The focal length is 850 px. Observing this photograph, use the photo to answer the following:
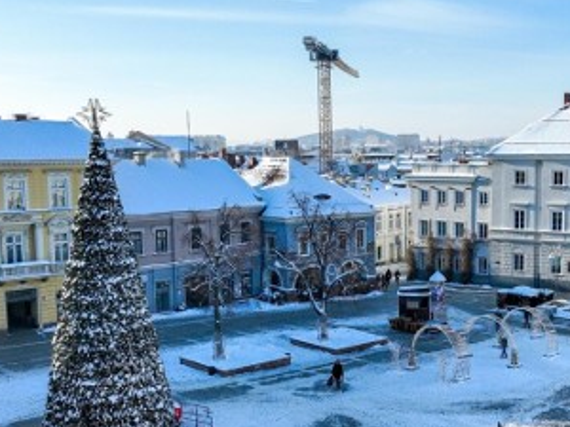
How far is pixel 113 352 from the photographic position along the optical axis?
25083 millimetres

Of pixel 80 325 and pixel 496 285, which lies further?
pixel 496 285

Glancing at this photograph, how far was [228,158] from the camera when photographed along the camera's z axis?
76188 millimetres

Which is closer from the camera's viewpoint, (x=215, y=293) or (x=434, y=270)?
(x=215, y=293)

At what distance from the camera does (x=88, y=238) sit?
25643 millimetres

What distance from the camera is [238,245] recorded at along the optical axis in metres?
59.1

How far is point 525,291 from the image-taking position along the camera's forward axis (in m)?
53.3

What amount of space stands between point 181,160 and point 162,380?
36568 mm

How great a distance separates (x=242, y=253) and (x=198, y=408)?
27310mm

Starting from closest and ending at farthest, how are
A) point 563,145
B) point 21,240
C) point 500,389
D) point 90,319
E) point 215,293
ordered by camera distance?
1. point 90,319
2. point 500,389
3. point 215,293
4. point 21,240
5. point 563,145

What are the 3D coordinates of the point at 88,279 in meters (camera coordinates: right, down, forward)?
(-5.58, 1.94, 25.41)

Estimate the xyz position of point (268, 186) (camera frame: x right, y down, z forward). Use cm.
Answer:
(-109, -190, 6287)

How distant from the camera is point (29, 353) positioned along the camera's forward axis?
144 feet

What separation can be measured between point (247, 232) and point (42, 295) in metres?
14.8

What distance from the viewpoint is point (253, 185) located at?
6541cm

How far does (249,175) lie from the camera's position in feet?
224

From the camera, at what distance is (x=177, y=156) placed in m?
61.7

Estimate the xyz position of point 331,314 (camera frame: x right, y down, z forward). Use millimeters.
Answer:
(2915, 6298, 53268)

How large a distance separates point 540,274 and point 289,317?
21.9 m

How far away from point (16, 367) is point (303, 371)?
525 inches

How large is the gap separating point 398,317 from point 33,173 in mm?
21935

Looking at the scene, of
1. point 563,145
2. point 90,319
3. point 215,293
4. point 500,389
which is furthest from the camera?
point 563,145
